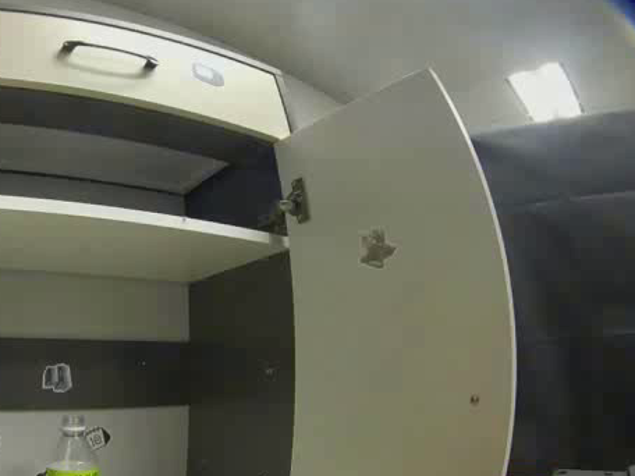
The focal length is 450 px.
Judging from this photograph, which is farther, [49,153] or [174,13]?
[174,13]

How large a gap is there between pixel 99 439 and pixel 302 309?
0.374m

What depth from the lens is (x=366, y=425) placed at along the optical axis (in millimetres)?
416

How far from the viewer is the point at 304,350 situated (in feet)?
1.639

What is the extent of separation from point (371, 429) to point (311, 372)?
4.22 inches

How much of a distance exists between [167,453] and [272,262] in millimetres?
382

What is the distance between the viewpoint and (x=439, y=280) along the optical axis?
15.88 inches

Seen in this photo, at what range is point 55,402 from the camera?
49.9 cm

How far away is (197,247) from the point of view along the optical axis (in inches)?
21.03

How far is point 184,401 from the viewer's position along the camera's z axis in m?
0.648

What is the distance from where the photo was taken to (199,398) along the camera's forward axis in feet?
2.083

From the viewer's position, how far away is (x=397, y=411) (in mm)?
398

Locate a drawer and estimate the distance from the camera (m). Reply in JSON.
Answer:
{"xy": [91, 59], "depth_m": 0.442}

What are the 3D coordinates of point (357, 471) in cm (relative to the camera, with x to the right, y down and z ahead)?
(6.3, 25.2, 40.4)

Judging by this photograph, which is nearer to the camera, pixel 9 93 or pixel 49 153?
pixel 9 93

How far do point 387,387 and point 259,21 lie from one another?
1904 mm

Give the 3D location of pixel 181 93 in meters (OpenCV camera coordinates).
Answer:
(-0.142, -0.203, 0.509)

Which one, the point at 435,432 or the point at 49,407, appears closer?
the point at 435,432
